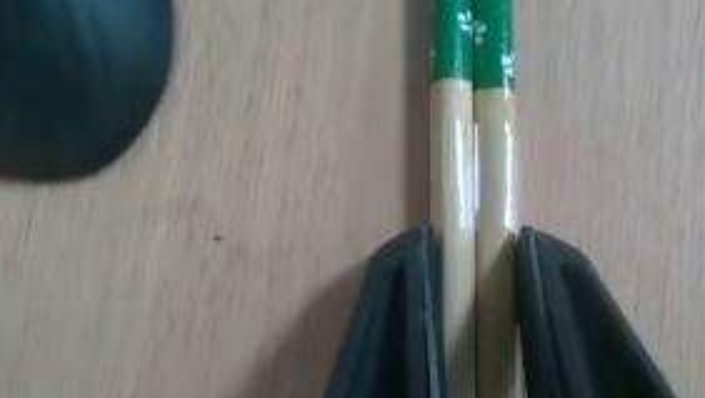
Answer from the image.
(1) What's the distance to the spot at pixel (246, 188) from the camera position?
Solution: 13.2 cm
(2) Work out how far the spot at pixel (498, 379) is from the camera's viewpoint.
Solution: 11.4 cm
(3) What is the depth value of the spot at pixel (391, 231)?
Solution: 13.1 cm
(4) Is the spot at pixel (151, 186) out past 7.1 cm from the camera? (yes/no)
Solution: Yes
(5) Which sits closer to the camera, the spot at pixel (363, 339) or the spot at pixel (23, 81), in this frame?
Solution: The spot at pixel (363, 339)
